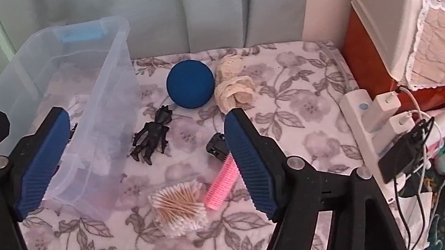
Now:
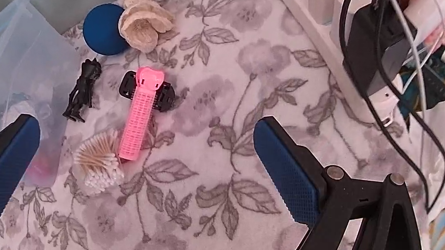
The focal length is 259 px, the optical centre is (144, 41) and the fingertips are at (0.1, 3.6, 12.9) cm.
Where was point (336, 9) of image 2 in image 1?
[386, 127]
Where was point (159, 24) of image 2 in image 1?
[247, 97]
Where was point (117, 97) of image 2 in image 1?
[192, 150]
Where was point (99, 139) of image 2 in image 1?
[182, 188]
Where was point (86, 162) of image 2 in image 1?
[169, 207]
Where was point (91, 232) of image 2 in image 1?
out of view
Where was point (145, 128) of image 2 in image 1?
[231, 185]
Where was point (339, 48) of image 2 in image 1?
[377, 151]
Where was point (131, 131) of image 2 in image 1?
[223, 186]
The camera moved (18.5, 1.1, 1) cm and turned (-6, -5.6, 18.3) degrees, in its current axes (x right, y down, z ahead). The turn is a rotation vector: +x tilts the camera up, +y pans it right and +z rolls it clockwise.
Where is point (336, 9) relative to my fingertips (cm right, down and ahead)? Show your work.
In image 1: (386, 127)
Lens distortion: too large to triangulate
Estimated depth ~ 16.5 cm
Right of the camera ~ 15.5 cm
Down from the camera ~ -2.6 cm
Offset = (right, down, depth) - fingertips = (15.5, -2.6, 16.5) - (0.1, 3.6, 12.9) = (15.4, -6.2, 3.6) cm
If I closed now, would that point be between the fingertips? no
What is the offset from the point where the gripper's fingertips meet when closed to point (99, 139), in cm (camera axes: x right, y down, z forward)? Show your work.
In image 1: (182, 188)
Lens distortion: too large to triangulate
Estimated depth ~ 29.1 cm
Right of the camera ~ -5.4 cm
Down from the camera ~ 11.9 cm
Offset = (right, down, depth) - fingertips = (-5.4, 11.9, 29.1) - (0.1, 3.6, 12.9) = (-5.5, 8.3, 16.2) cm
If I closed now, would that point be between the fingertips? no
